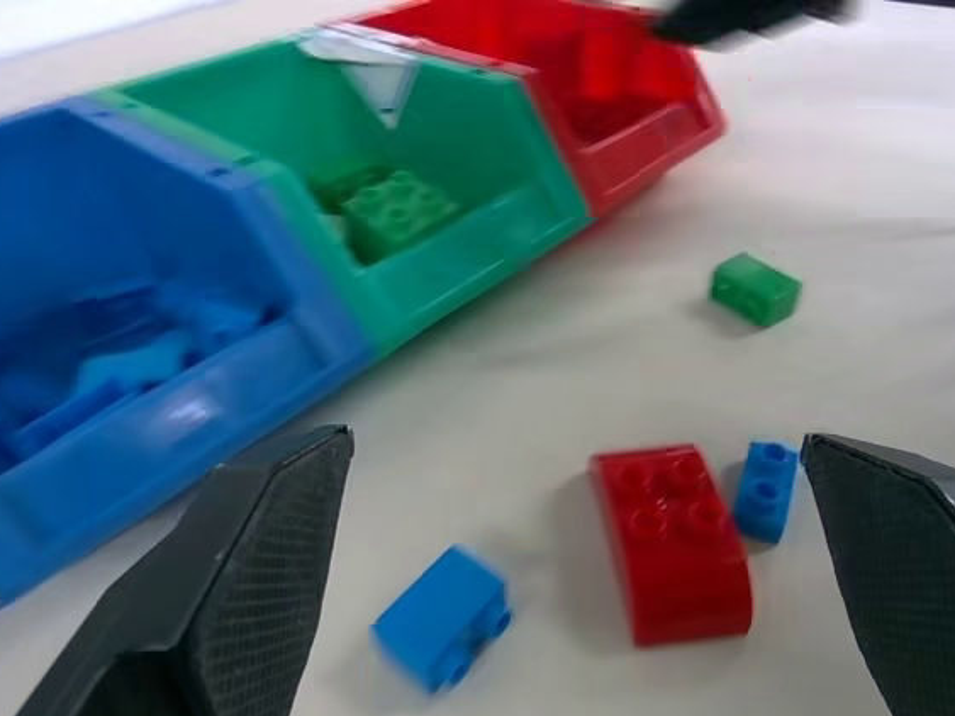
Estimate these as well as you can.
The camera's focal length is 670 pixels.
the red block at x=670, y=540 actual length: 6 cm
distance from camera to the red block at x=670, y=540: 18 cm
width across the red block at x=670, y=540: 3 cm
